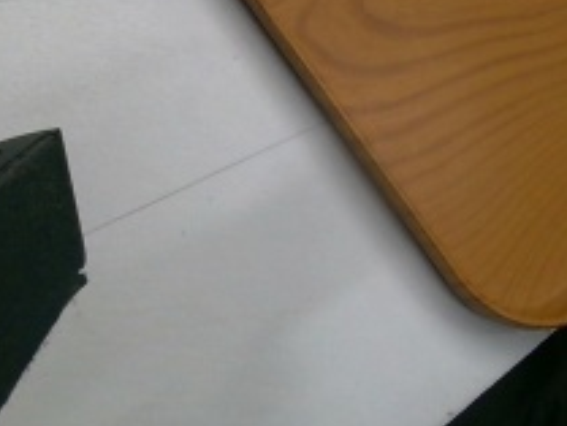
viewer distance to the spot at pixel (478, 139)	9 inches
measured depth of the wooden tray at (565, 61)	10 inches
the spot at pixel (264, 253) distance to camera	7 inches
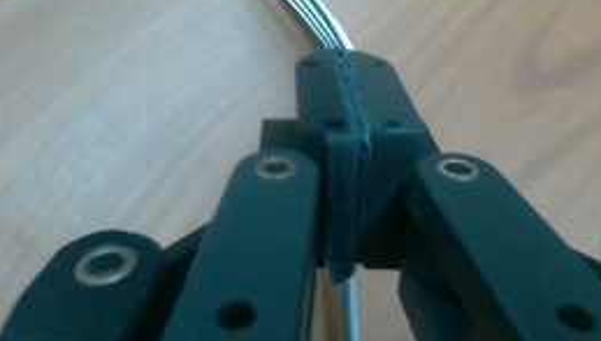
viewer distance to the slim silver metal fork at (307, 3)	6 inches
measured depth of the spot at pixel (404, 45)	6 inches
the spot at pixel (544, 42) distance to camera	6 inches
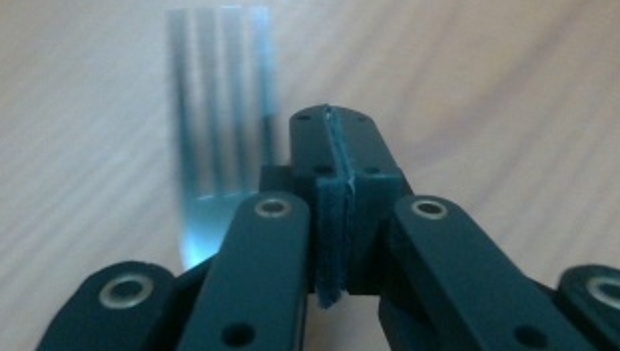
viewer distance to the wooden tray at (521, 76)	5 inches
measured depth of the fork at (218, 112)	4 inches
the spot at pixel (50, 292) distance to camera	4 inches
